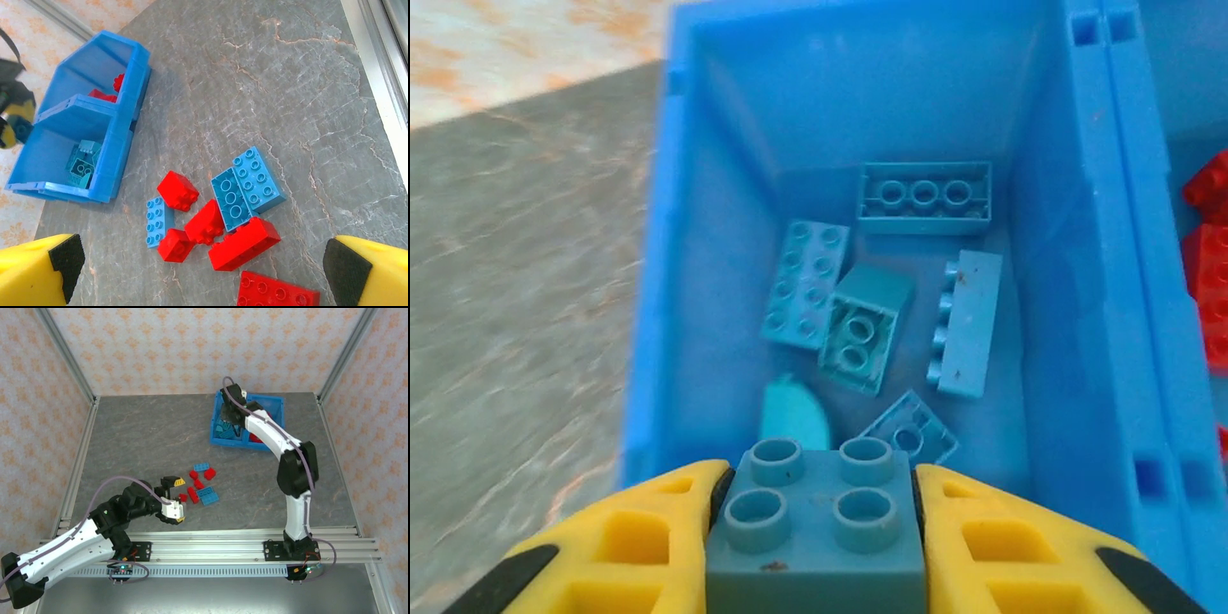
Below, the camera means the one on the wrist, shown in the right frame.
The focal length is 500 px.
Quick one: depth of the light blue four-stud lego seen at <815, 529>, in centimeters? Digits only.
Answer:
6.9
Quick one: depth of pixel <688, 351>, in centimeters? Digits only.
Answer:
18.0
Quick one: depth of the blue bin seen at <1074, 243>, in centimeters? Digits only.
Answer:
15.8
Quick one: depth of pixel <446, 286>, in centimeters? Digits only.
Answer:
32.1
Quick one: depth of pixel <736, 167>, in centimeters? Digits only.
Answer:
23.0
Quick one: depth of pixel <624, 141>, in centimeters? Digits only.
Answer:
32.3
